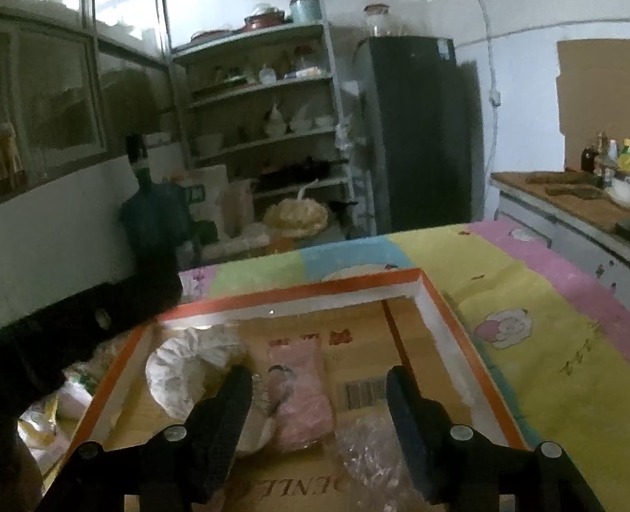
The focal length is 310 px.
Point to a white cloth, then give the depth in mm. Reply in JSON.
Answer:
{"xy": [186, 365], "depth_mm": 214}

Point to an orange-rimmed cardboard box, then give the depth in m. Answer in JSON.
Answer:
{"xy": [435, 299], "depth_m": 0.256}

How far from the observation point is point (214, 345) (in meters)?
0.230

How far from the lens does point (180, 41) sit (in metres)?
1.773

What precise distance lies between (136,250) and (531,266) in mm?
1152

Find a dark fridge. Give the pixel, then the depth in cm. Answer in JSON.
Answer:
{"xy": [420, 131], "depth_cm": 173.2}

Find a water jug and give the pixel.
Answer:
(150,217)

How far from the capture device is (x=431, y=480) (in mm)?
58

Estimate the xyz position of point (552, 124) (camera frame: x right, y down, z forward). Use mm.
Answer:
(1170, -699, 1135)

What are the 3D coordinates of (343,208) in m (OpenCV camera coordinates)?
(0.195, -0.328, 2.137)

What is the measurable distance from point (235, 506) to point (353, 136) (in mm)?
2076

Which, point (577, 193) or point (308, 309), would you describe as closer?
point (308, 309)

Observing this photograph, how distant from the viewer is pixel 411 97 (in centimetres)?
163.1

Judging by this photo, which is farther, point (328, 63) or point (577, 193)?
point (328, 63)

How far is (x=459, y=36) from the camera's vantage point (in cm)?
162.1

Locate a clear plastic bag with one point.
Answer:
[369, 446]

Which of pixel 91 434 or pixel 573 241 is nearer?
pixel 91 434

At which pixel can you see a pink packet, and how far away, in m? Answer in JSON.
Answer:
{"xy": [303, 390], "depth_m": 0.193}

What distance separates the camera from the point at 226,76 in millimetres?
1918

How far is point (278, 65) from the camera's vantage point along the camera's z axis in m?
1.938

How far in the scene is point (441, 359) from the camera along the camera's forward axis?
222 millimetres

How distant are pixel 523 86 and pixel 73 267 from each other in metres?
2.113

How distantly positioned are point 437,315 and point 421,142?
5.839 ft
